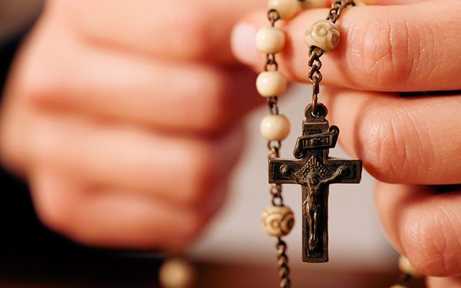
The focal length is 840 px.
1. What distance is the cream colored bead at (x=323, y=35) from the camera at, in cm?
About 19.0 cm.
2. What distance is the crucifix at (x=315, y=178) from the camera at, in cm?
About 20.0 cm.
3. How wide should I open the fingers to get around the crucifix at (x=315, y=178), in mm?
About 21 mm.
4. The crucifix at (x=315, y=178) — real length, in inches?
About 1.5 in.
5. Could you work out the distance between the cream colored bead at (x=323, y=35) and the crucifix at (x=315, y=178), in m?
About 0.034 m.
